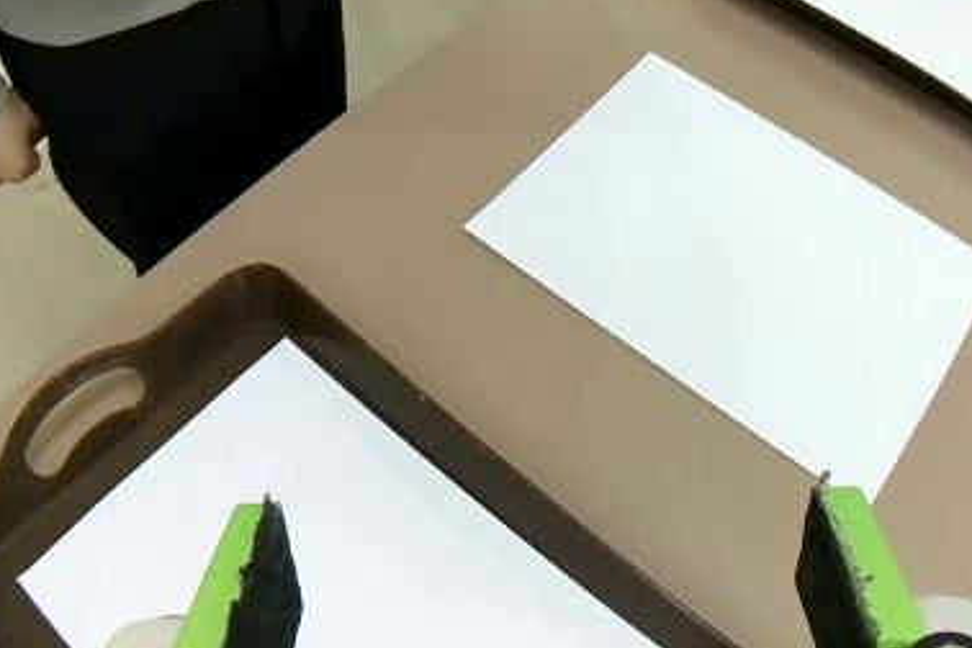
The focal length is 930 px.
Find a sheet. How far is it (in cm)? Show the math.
Pixel: (775, 281)
Edge pixels: (561, 139), (933, 387)
Size in pixels = √((933 − 561)² + (387 − 139)²) = 447 px
Physical size ≈ 29.3 cm
Distance from the camera = focal length × physical size ÷ size in pixels = 930 × 29.3 ÷ 447 = 61.0 cm
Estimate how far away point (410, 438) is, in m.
0.492
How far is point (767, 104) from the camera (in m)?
0.655
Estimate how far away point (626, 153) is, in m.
0.623
